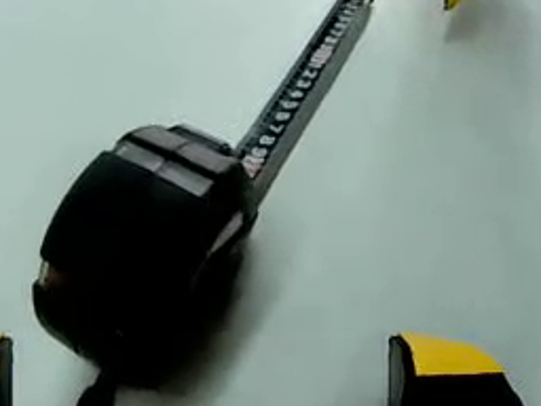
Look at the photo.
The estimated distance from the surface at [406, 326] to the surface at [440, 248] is 48 millimeters.
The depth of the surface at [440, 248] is 223 millimeters.
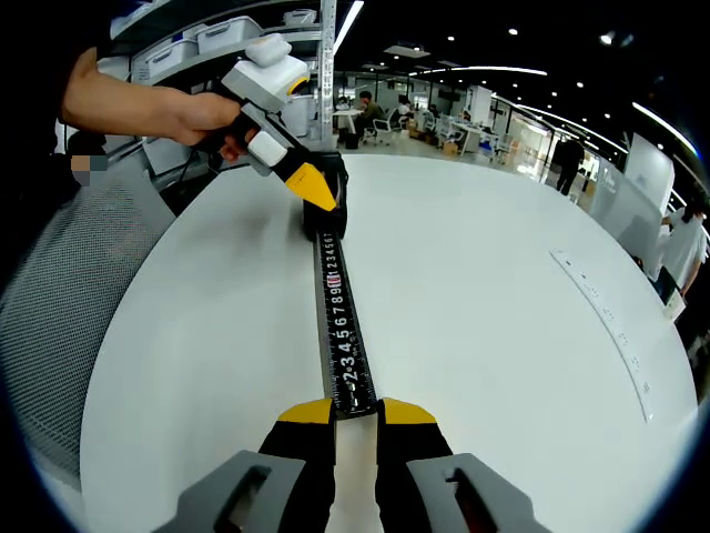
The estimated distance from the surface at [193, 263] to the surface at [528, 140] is 5915 millimeters.
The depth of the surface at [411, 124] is 4117 millimeters.
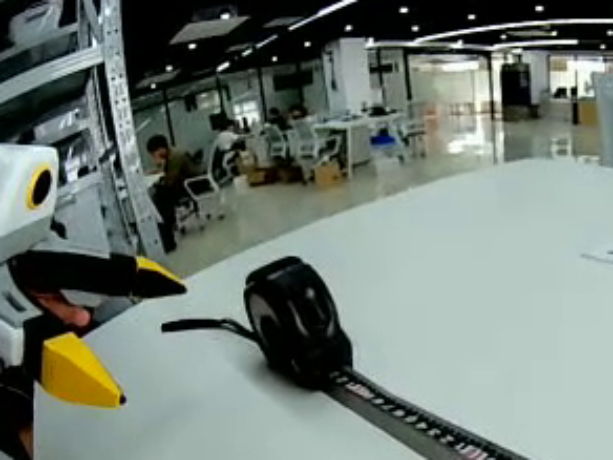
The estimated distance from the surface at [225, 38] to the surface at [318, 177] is 2359 millimeters.
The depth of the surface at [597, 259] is 401 millimeters.
